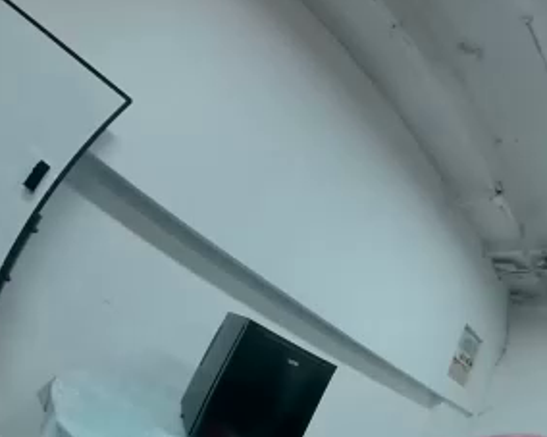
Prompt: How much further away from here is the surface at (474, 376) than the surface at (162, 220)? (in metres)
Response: about 0.51 m

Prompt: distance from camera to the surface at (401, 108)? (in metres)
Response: about 2.06 m

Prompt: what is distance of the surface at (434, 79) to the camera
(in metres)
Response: about 1.70 m

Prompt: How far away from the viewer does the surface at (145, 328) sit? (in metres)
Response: about 1.39 m

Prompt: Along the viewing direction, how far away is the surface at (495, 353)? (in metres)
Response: about 2.22 m

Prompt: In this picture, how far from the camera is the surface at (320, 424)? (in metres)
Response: about 1.57 m

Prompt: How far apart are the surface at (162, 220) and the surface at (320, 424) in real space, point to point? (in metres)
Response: about 1.53 m

